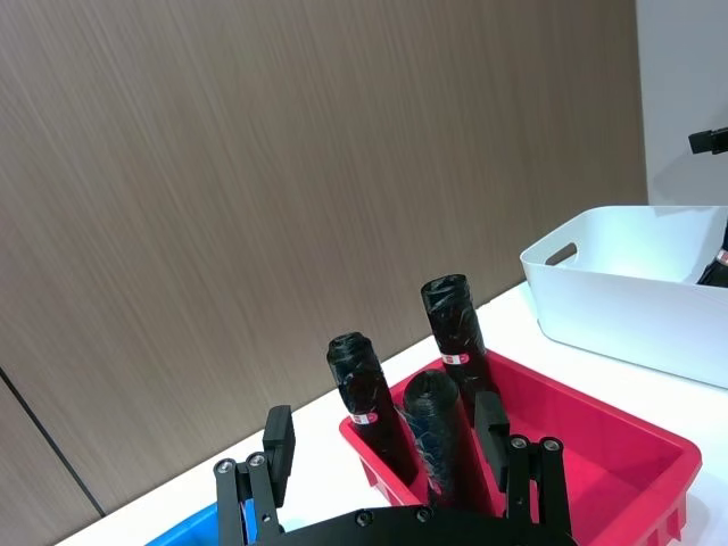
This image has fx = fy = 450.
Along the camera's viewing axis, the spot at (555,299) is 20.8 inches out.
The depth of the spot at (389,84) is 22.9 inches.
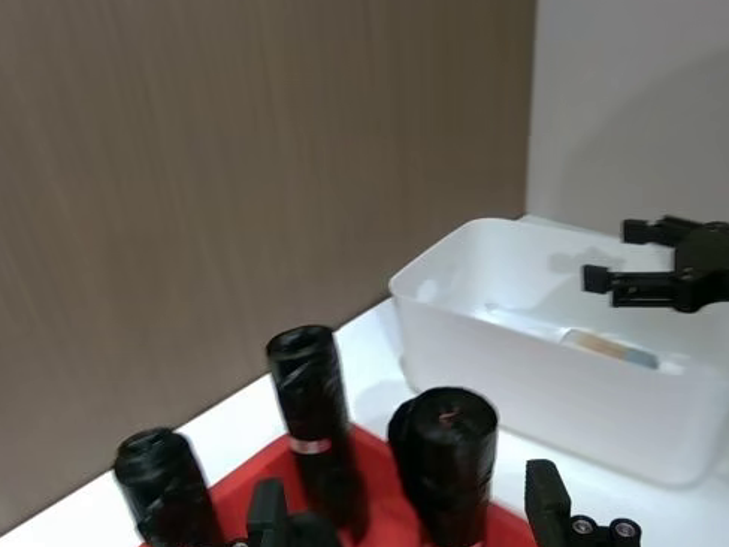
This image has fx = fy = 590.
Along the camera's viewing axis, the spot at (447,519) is 12.6 inches out.
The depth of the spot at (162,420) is 22.1 inches.
